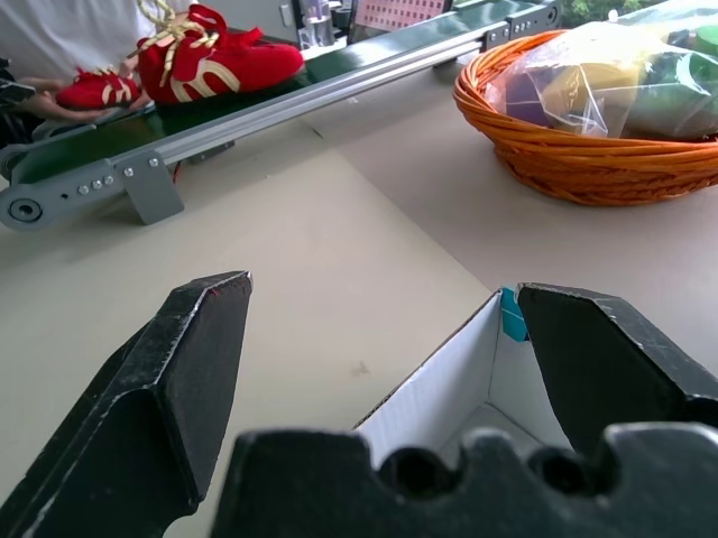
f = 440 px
Q: i need the depth for the shoes @ (212, 58)
A: 115 millimeters B: 218 millimeters C: 413 millimeters
A: C: 413 millimeters
Q: i need the depth for the spot at pixel (168, 327)
A: 69 millimeters B: 116 millimeters
A: A: 69 millimeters
Q: i need the depth for the spot at pixel (429, 175)
A: 422 millimeters B: 219 millimeters
A: A: 422 millimeters
Q: i need the depth for the spot at pixel (645, 383)
A: 63 millimeters B: 117 millimeters
A: A: 63 millimeters
Q: i need the depth for the spot at pixel (272, 216)
A: 189 millimeters B: 89 millimeters C: 403 millimeters
A: C: 403 millimeters
Q: i need the depth for the spot at pixel (355, 363)
A: 188 millimeters B: 267 millimeters
A: B: 267 millimeters
Q: Find how much deeper the spot at pixel (310, 39) is than the spot at pixel (505, 122) in this image.
A: 776 millimeters B: 1963 millimeters C: 1235 millimeters
A: A: 776 millimeters
